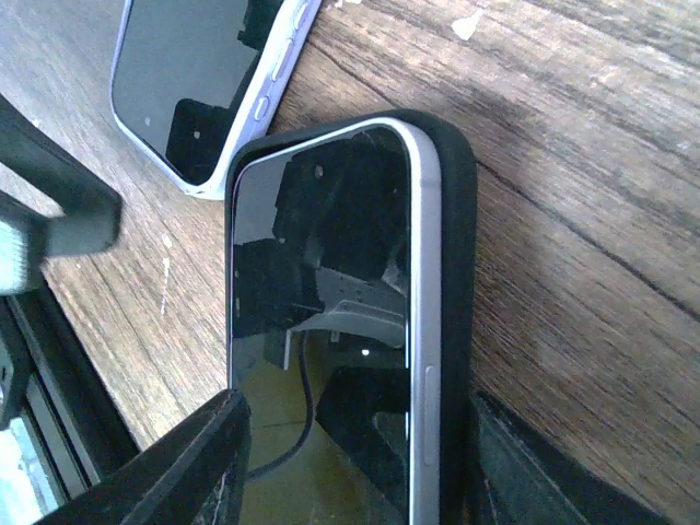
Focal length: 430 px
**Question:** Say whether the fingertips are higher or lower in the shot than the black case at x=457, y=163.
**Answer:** Lower.

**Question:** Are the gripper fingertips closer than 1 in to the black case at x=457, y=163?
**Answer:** Nope.

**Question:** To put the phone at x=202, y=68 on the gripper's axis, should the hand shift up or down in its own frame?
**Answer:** Up.

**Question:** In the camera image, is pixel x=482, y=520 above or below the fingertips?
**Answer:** Below.

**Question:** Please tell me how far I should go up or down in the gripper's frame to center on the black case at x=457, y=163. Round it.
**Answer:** 6 cm up.

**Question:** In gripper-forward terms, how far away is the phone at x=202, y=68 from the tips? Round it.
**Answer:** Approximately 7 cm.

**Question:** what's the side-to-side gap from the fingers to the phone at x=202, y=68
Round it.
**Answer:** 5 cm to the left.

